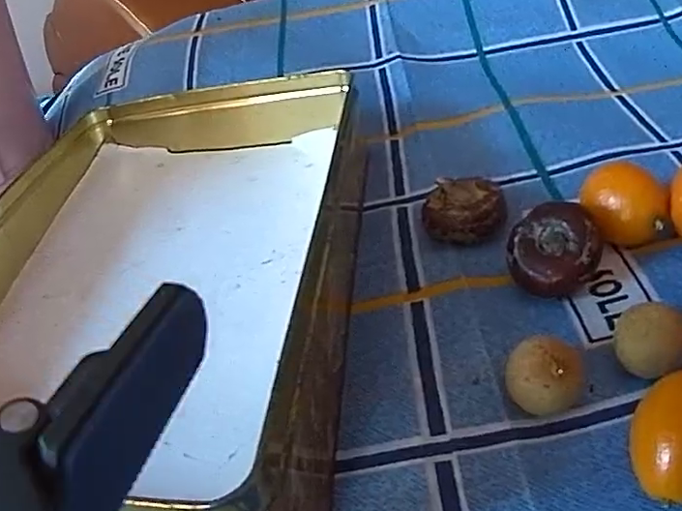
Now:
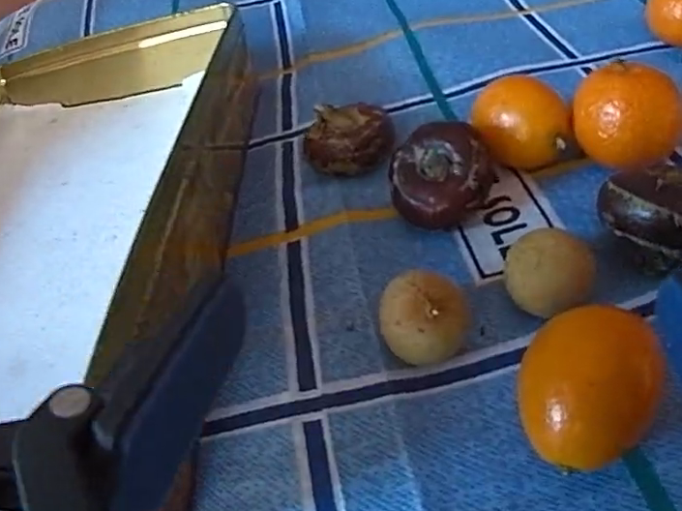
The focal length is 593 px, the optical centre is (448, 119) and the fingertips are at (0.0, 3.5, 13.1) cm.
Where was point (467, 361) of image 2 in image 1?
[580, 414]
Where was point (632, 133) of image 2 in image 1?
out of view
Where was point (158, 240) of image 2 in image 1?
[311, 298]
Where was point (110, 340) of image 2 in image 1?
[283, 388]
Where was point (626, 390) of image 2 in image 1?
out of view
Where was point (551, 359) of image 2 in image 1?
[660, 412]
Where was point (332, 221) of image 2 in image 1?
[452, 285]
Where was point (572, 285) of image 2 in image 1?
[673, 352]
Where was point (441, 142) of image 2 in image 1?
[558, 221]
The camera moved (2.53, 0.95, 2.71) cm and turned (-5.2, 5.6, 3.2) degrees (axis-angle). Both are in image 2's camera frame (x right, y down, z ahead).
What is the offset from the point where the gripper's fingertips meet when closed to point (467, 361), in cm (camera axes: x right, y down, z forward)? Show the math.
Match in image 1: (580, 414)
Lens distortion: too large to triangulate
Depth ~ 16.0 cm
Right of the camera ~ 0.5 cm
Down from the camera ~ 6.9 cm
Offset = (right, down, depth) - fingertips = (0.5, 6.9, 16.0) - (0.0, 3.5, 13.1) = (0.5, 3.4, 2.9) cm
Is that point where the fingertips would close? no
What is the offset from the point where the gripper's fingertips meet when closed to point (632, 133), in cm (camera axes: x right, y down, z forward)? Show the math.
Match in image 1: out of view, so can't triangulate
Depth ~ 21.2 cm
Right of the camera ~ 6.8 cm
Down from the camera ~ 0.5 cm
Offset = (right, down, depth) - fingertips = (6.8, 0.5, 21.2) - (0.0, 3.5, 13.1) = (6.8, -3.0, 8.1) cm
Is that point where the fingertips would close? no
